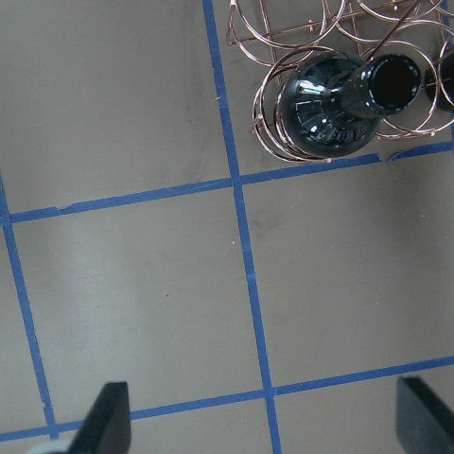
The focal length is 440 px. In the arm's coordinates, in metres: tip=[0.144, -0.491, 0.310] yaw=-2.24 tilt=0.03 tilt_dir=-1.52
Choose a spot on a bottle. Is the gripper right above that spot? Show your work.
Bottle: pixel (335, 99)
Where the gripper would land: (232, 260)
Error right in the picture ≈ 0.058 m
Error up in the picture ≈ 0.128 m
Picture right, in the arm's axes = (cos(yaw), sin(yaw)) = (cos(-2.24), sin(-2.24)) = (-0.620, -0.784)
Picture up, in the arm's axes = (-sin(yaw), cos(yaw)) = (0.784, -0.620)
Move = error right * picture right + error up * picture up = 0.058 * (-0.620, -0.784) + 0.128 * (0.784, -0.620) = (0.064, -0.125) m
New position = tip + move = (0.144, -0.491) + (0.064, -0.125) = (0.208, -0.616) m
Distance to move = sqrt(0.064^2 + (-0.125)^2) = 0.140 m
Lined up (within 0.02 m)? 0.140 >= 0.02, so no
